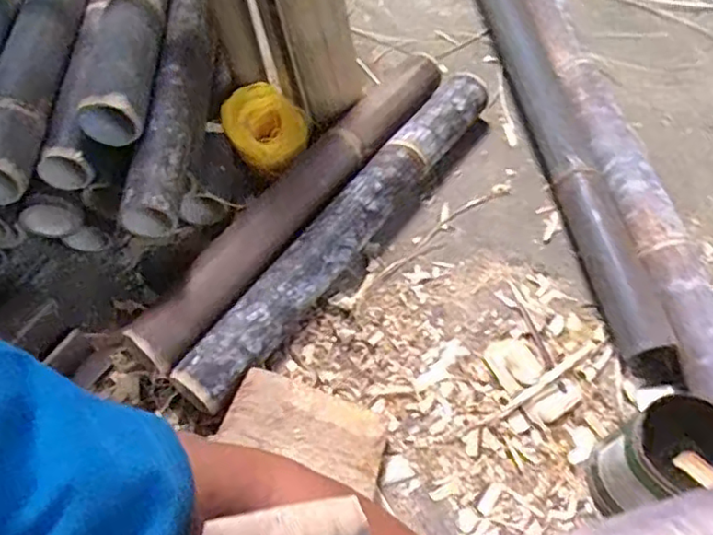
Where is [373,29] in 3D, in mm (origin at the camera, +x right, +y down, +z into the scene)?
(29, -398, 1044)

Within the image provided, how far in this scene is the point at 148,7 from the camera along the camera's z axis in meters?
0.725

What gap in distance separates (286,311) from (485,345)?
0.784 feet

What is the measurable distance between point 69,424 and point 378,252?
1.988 feet

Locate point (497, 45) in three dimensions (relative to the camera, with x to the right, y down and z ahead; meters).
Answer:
(0.229, -0.363, 1.028)

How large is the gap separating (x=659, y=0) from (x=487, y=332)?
72.6cm

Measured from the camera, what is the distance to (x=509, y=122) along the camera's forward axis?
94.3 centimetres

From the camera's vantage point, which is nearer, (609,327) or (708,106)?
(609,327)

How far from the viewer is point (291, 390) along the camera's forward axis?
2.183 feet

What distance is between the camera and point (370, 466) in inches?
24.84

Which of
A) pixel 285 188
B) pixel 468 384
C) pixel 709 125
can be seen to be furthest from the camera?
pixel 709 125

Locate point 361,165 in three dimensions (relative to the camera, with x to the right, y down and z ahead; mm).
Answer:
(6, -140, 856)

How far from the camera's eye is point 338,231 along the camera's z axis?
76.1 cm

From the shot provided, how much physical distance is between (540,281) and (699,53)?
1.727 ft

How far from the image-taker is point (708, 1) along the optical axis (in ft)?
3.634

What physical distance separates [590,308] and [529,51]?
0.443 meters

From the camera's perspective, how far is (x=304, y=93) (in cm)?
86.7

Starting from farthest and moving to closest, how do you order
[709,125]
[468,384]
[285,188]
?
[709,125] > [285,188] > [468,384]

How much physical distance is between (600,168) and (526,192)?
0.320ft

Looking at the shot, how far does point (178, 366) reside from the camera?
25.89 inches

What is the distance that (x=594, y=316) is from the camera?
2.530ft

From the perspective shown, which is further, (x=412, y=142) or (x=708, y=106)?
(x=708, y=106)

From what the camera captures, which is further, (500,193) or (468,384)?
(500,193)
